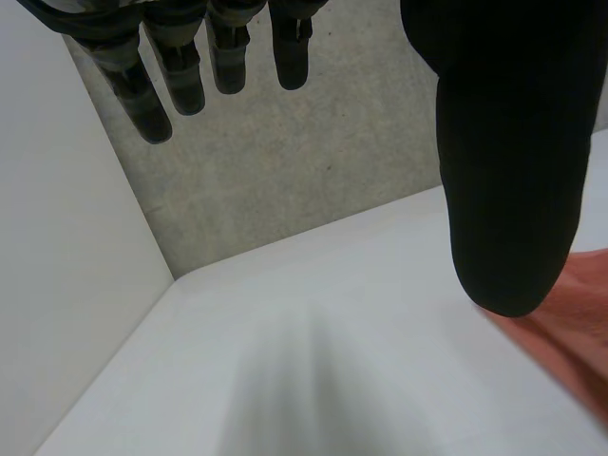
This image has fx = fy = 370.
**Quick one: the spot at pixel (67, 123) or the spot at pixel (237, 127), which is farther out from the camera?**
The spot at pixel (237, 127)

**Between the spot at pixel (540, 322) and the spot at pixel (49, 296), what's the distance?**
468 mm

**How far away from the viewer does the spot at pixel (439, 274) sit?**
377 mm

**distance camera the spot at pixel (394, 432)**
212 mm

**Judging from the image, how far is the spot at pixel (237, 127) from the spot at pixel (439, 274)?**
454 mm

